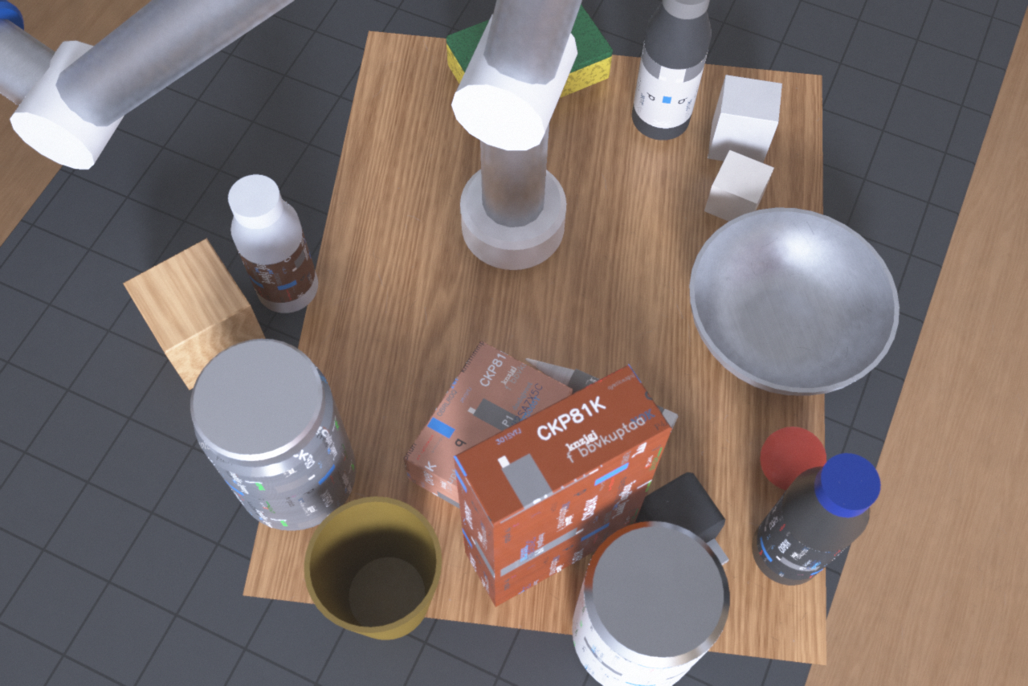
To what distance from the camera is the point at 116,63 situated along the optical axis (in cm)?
62.3

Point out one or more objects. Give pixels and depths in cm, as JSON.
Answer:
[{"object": "ball", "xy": [790, 455], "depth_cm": 65.3}, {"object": "block", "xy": [744, 118], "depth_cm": 74.3}]

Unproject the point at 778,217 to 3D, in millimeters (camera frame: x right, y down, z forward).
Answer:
(177, -84, 725)

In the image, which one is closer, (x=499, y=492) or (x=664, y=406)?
(x=499, y=492)

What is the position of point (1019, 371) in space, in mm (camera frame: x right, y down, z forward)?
(820, 46, 1760)

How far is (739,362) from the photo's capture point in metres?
0.710

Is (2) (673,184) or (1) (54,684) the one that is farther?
(2) (673,184)

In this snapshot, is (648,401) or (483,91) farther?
(483,91)

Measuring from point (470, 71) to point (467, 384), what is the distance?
0.188 m

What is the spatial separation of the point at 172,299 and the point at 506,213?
0.218m

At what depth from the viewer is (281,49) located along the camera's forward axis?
83.1 cm

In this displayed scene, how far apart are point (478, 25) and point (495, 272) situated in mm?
195

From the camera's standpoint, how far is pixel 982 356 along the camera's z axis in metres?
1.771

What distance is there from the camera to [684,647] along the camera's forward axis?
53.4cm

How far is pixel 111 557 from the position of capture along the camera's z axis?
661 millimetres

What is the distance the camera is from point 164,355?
72.0cm

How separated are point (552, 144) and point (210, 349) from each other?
0.289 m

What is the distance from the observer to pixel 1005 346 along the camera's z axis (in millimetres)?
1779
